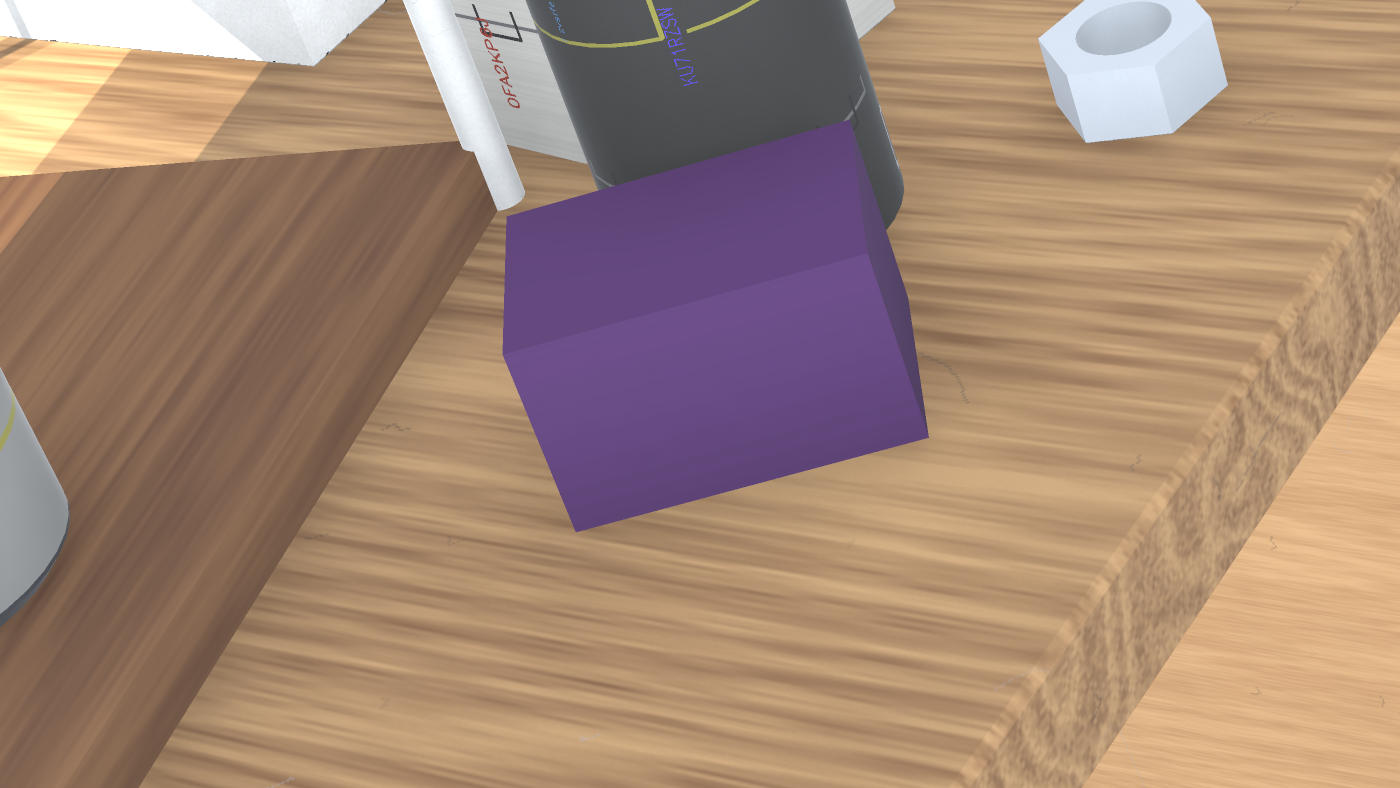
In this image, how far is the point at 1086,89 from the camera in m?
0.713

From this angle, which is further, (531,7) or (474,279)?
(474,279)

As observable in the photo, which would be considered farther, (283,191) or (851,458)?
(283,191)

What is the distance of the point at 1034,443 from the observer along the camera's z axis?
64.4 centimetres

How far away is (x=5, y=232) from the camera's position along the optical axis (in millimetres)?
801

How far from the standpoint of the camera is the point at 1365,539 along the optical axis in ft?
4.157

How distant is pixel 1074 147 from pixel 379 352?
0.151 meters

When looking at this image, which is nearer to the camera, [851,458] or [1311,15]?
[851,458]

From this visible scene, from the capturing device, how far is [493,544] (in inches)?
26.39

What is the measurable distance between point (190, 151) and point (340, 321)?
0.443 ft

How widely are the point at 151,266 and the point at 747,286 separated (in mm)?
185

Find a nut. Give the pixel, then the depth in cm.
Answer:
(1132, 66), 70.7 cm

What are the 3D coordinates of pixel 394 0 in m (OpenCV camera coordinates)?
(-0.077, -0.099, 0.874)

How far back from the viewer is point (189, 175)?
0.796 m

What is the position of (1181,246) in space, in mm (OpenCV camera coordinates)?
(94, -29, 681)

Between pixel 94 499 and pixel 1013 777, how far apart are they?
0.210 meters

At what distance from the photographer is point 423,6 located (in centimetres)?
74.4

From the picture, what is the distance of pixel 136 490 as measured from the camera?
0.694 meters
